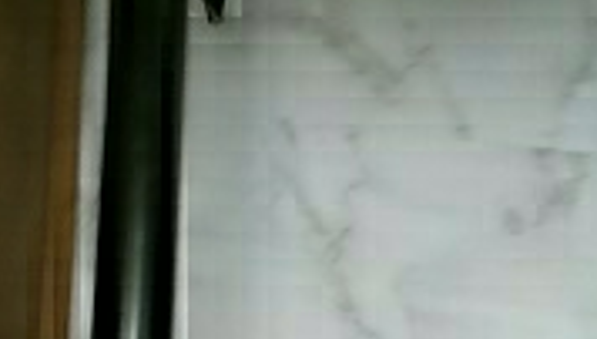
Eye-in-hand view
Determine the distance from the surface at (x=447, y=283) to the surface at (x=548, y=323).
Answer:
33 millimeters
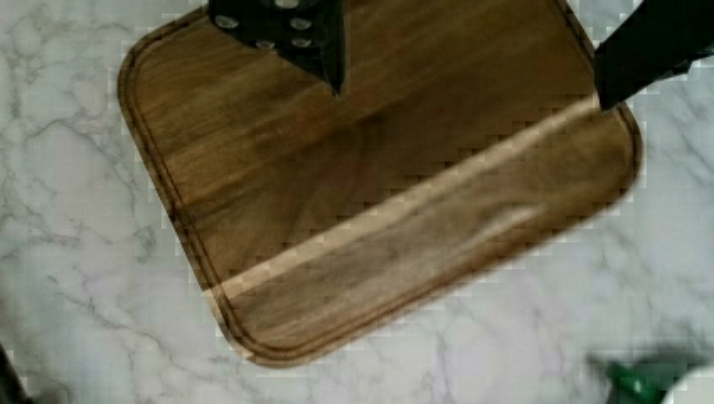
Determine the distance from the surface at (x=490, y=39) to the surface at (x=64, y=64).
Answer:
385 millimeters
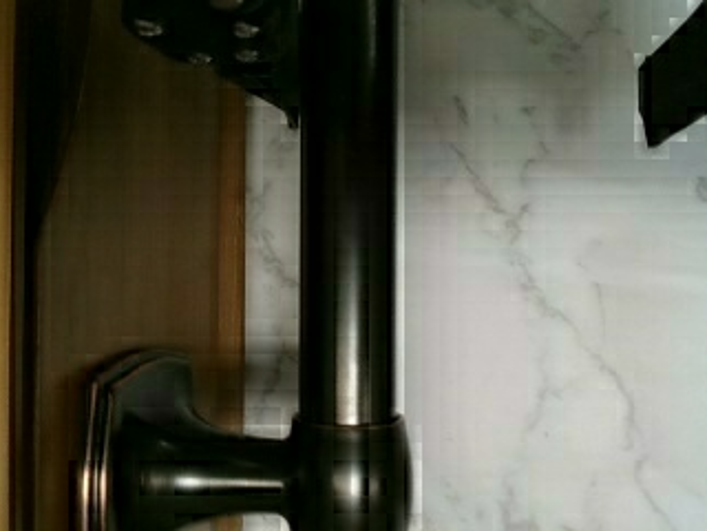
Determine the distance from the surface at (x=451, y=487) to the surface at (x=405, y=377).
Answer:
38 millimeters
